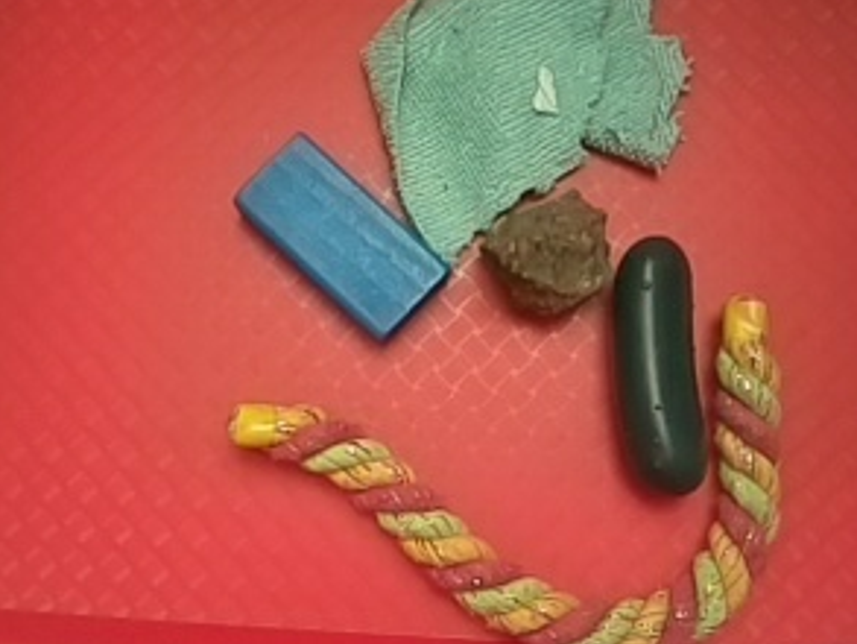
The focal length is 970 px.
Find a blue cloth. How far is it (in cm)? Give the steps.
Location: (510, 86)
Endpoints: (386, 144), (676, 41)
Apparent span = sqrt((676 - 386)^2 + (144 - 41)^2) = 308 px
True span: about 9.7 cm
Depth = focal length * true span / apparent span = 970 * 9.7 / 308 = 30.5 cm
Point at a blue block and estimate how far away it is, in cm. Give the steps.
Location: (343, 235)
Endpoints: (263, 165), (417, 308)
Apparent span = sqrt((417 - 263)^2 + (308 - 165)^2) = 210 px
True span: about 6.3 cm
Depth = focal length * true span / apparent span = 970 * 6.3 / 210 = 29.1 cm
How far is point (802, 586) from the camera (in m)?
0.283
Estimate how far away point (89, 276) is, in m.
0.297
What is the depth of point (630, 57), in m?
0.295
